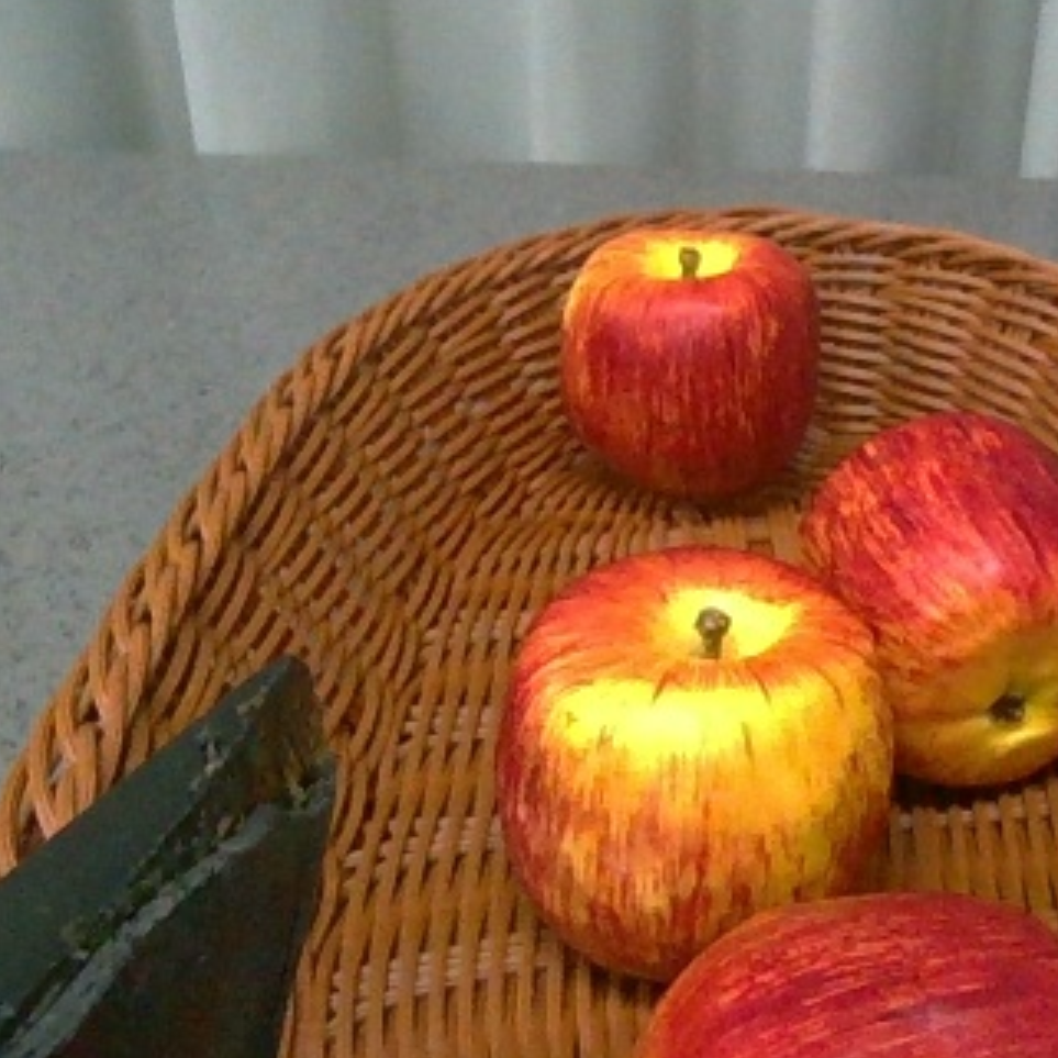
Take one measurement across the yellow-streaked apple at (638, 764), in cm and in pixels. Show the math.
True size ~ 6.6 cm
Edges: (499, 764), (891, 764)
Size in the image = 891 - 499 = 392 px
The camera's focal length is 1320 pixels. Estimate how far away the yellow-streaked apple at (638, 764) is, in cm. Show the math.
Depth = focal length * true size / size in the image = 1320 * 6.6 / 392 = 22.2 cm
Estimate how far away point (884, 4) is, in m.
0.601
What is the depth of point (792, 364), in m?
0.337
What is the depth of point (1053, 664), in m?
0.255
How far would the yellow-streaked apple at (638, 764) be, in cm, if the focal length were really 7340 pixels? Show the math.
Depth = focal length * true size / size in the image = 7340 * 6.6 / 392 = 123.6 cm
